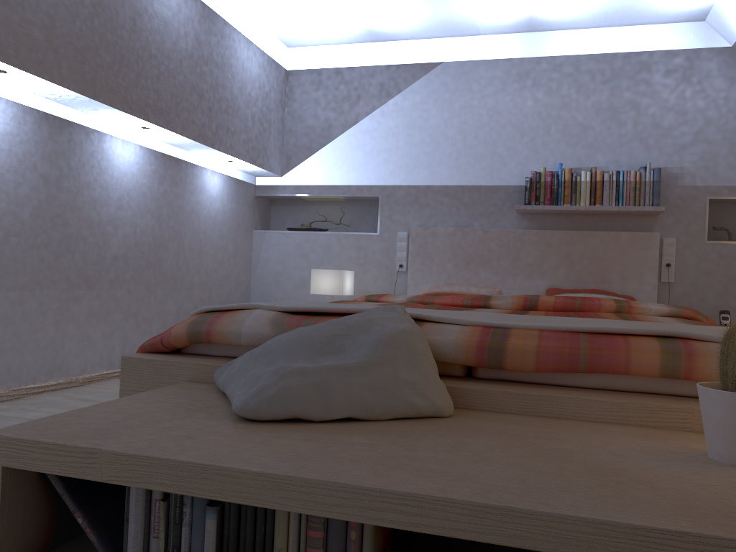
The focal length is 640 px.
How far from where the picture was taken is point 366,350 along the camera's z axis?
143 cm

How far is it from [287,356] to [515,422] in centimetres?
53

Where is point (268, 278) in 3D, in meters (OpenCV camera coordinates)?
(-0.78, 0.02, 4.98)

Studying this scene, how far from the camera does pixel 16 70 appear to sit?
2.54 metres

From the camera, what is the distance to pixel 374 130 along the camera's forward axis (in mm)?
4760

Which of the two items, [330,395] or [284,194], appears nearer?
[330,395]

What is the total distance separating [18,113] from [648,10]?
144 inches

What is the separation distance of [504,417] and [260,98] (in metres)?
3.65

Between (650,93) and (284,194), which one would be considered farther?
(284,194)

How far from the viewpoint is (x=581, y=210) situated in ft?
13.7

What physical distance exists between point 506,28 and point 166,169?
2.49m

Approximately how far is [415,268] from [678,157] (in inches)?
73.8

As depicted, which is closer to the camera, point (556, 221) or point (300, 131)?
point (556, 221)

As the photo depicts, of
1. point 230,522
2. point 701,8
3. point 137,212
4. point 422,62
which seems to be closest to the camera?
point 230,522

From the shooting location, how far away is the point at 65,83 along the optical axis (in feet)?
9.06

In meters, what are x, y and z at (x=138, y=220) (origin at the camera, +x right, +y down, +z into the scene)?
(-1.31, -0.32, 3.64)

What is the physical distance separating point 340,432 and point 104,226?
258cm

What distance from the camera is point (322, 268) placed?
485 cm

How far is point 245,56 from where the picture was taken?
4.31m

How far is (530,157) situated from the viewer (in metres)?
4.44

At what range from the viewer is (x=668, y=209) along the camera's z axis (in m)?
4.18

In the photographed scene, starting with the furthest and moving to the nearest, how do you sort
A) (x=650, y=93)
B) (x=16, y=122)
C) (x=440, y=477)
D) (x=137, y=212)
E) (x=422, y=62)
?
(x=422, y=62) → (x=650, y=93) → (x=137, y=212) → (x=16, y=122) → (x=440, y=477)

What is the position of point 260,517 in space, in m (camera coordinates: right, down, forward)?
(-0.18, 0.40, 1.05)
